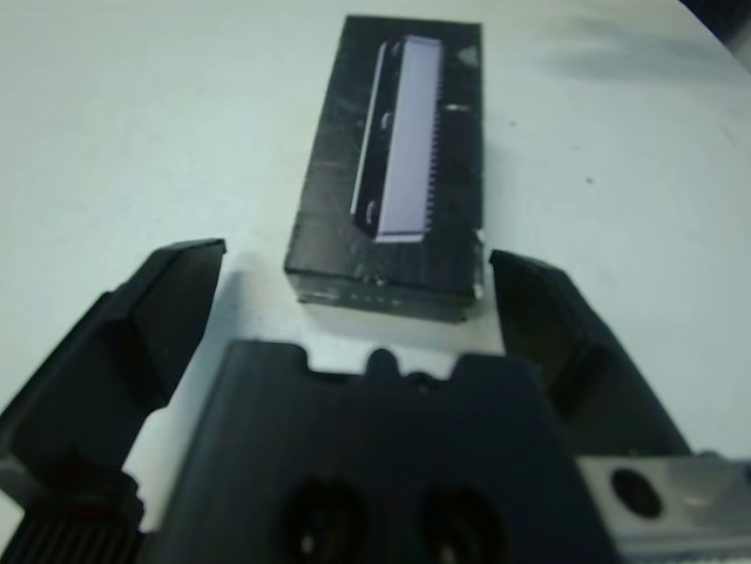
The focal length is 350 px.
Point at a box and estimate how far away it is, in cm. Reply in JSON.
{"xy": [387, 240], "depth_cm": 10.4}
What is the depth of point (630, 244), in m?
0.143
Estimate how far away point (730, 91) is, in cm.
21.2
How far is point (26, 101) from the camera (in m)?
0.210
